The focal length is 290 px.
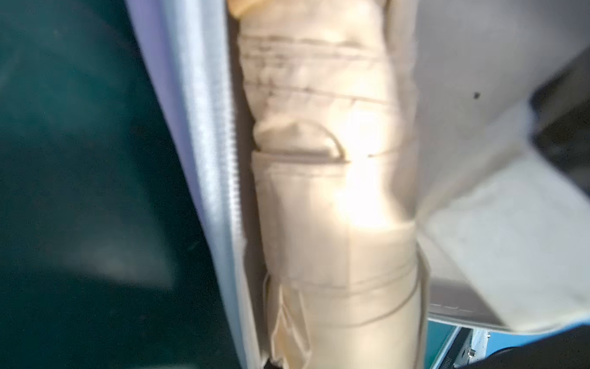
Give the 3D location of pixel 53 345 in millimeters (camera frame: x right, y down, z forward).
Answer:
(-50, 31, 53)

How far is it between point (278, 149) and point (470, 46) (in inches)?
4.47

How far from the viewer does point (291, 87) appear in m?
0.056

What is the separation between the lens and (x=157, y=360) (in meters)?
0.072

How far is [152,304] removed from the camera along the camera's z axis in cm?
6.9

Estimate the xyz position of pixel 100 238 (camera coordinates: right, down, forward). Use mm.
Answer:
(-42, 11, 58)

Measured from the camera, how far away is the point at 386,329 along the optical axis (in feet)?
0.256

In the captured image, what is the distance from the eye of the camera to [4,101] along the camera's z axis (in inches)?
1.73

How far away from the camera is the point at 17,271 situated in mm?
48

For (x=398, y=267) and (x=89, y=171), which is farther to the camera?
(x=398, y=267)

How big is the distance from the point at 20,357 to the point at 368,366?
0.079 m

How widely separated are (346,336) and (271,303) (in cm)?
2.0

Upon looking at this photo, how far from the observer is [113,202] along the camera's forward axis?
0.059 m

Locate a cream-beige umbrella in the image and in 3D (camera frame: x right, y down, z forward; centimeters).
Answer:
(333,196), at (0.7, 0.3, 6.1)

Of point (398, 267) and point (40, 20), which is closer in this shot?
point (40, 20)

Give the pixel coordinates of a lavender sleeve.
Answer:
(193, 134)

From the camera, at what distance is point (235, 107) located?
0.061 m

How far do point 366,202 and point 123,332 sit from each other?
63mm
